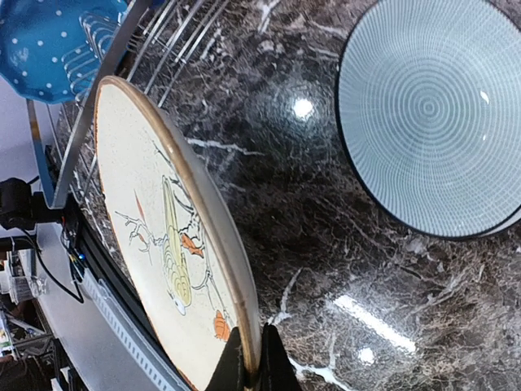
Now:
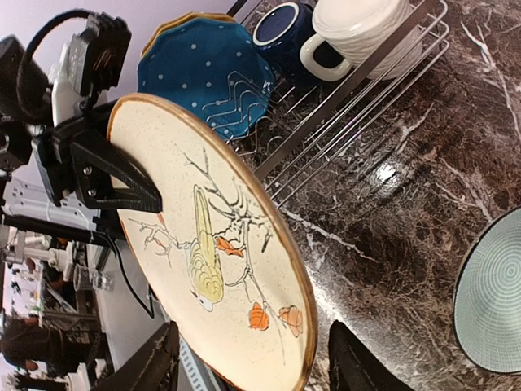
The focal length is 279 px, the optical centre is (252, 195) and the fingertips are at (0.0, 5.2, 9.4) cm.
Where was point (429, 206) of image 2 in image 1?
[309, 74]
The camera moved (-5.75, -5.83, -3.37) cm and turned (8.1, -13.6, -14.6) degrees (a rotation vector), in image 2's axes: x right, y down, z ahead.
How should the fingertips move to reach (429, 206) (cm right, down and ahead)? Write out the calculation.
In image 1: (309, 74)
Lens distortion: too large to triangulate
Depth ≈ 23.0 cm
Right of the camera ≈ 16.8 cm
Down from the camera ≈ 1.0 cm
Offset = (right, down, depth) - fingertips = (16.8, 1.0, 23.0) - (0.0, 5.2, 9.4) = (16.8, -4.2, 13.6) cm
Between the fingers? no
